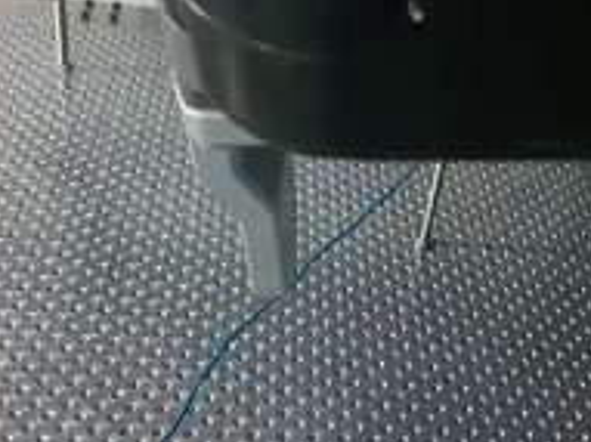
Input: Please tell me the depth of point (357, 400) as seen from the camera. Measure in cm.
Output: 64.9
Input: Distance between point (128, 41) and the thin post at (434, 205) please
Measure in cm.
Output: 42.8
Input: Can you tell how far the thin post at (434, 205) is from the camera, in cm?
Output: 77.2
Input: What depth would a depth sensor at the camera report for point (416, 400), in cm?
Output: 65.4
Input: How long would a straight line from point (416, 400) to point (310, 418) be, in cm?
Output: 7.8
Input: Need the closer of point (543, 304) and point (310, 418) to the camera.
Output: point (310, 418)
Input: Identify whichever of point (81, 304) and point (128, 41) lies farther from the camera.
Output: point (128, 41)
